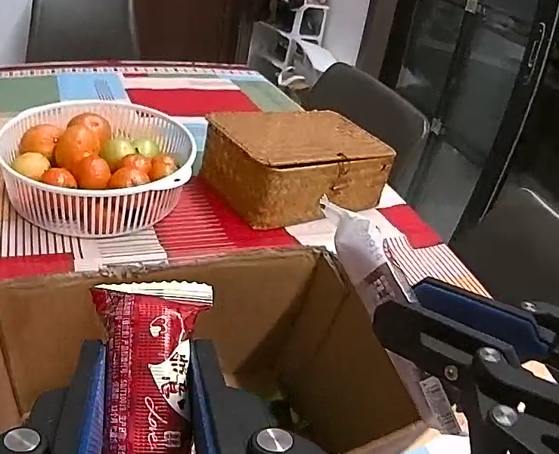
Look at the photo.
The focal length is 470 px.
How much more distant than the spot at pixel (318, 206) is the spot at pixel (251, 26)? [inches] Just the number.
65.0
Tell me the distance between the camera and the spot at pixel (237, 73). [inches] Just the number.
44.7
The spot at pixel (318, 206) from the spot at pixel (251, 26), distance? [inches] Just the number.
76.5
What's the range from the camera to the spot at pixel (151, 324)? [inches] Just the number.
4.3
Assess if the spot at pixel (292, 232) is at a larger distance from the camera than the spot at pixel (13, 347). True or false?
True.
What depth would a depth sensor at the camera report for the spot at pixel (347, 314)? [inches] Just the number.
12.5
